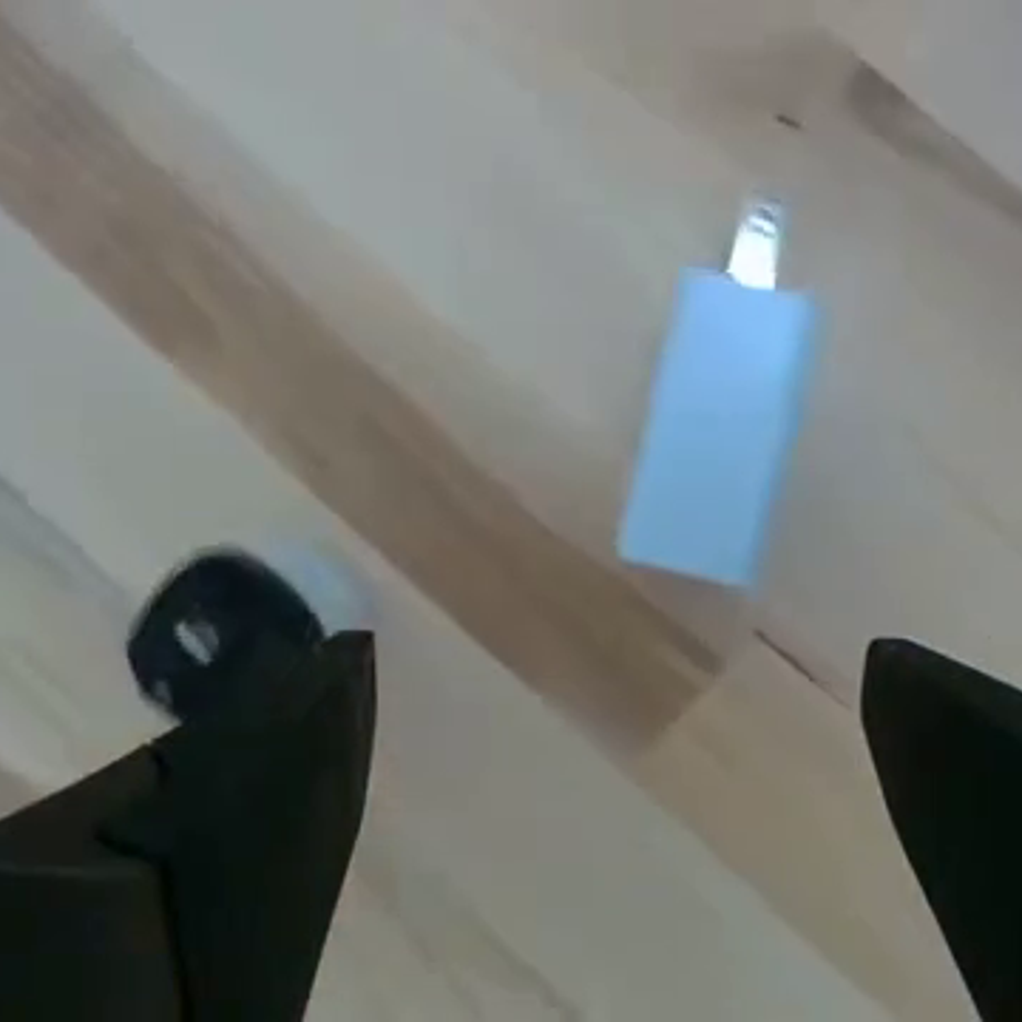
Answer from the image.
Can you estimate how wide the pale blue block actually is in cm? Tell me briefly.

Best guess: 2.4 centimeters.

